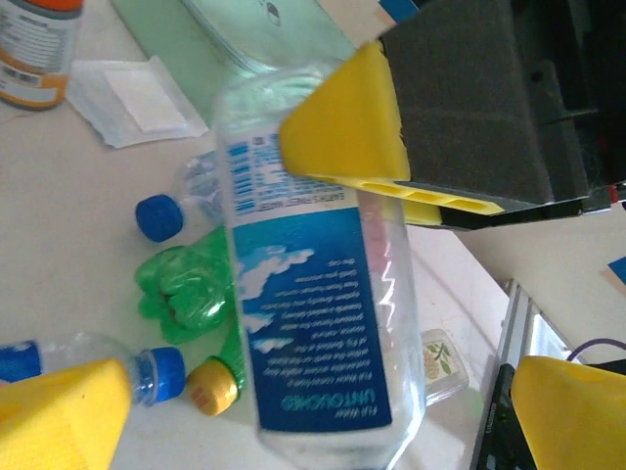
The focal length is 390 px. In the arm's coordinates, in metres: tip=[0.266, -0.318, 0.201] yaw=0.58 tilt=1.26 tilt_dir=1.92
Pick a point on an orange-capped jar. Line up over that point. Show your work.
Orange-capped jar: at (37, 28)
Where the gripper would land: (278, 401)
Gap right in the picture ~ -0.148 m
Gap up in the picture ~ 0.227 m
Picture right, in the arm's axes = (cos(yaw), sin(yaw)) = (cos(0.58), sin(0.58)) = (0.836, 0.548)
Picture up, in the arm's axes = (-sin(yaw), cos(yaw)) = (-0.548, 0.836)
Move = gap right * picture right + gap up * picture up = -0.148 * (0.836, 0.548) + 0.227 * (-0.548, 0.836) = (-0.248, 0.109) m
Goal = tip + move = (0.266, -0.318) + (-0.248, 0.109) = (0.018, -0.209) m
Length of the move = sqrt((-0.248)**2 + 0.109**2) = 0.271 m
Already lined up (within 0.02 m)? 0.271 >= 0.02, so no
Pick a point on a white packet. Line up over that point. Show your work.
White packet: at (131, 102)
Where the gripper would land: (278, 401)
Gap right in the picture ~ -0.091 m
Gap up in the picture ~ 0.292 m
Picture right, in the arm's axes = (cos(yaw), sin(yaw)) = (cos(0.58), sin(0.58)) = (0.836, 0.548)
Picture up, in the arm's axes = (-sin(yaw), cos(yaw)) = (-0.548, 0.836)
Move = gap right * picture right + gap up * picture up = -0.091 * (0.836, 0.548) + 0.292 * (-0.548, 0.836) = (-0.236, 0.194) m
Goal = tip + move = (0.266, -0.318) + (-0.236, 0.194) = (0.030, -0.124) m
Length of the move = sqrt((-0.236)**2 + 0.194**2) = 0.306 m
Already lined up (within 0.02 m)? 0.306 >= 0.02, so no
